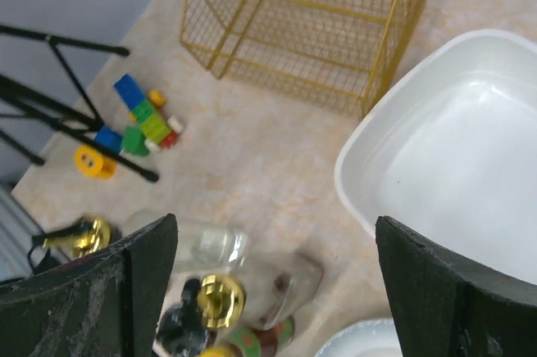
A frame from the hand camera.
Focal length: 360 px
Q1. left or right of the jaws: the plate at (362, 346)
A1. For the plate at (362, 346), it's right.

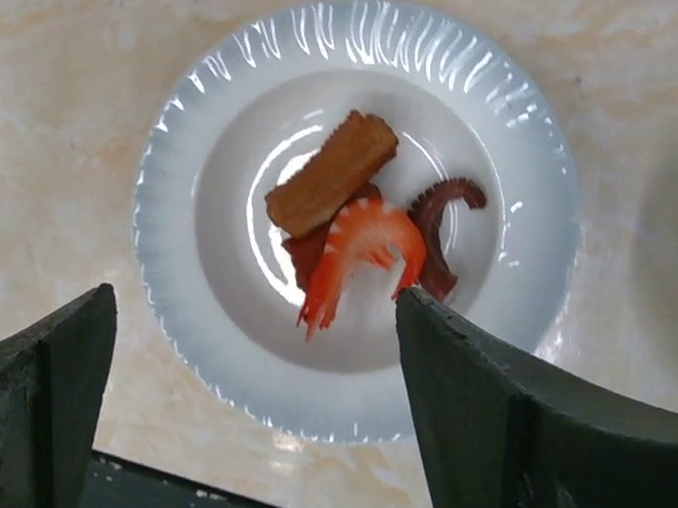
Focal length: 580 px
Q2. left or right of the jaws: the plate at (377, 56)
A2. For the plate at (377, 56), it's right.

